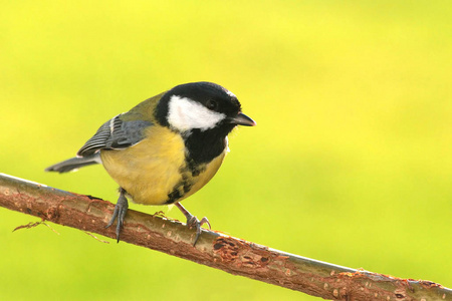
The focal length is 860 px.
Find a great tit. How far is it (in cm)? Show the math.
Position in the image: (164, 147)
Endpoints: (45, 170), (240, 107)
Size in the image = sqrt((240 - 45)**2 + (170 - 107)**2) = 205 px
Real size ~ 9.3 cm
Depth = focal length * real size / size in the image = 860 * 9.3 / 205 = 39.0 cm
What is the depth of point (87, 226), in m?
0.392
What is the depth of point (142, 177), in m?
0.395
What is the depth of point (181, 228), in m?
0.383
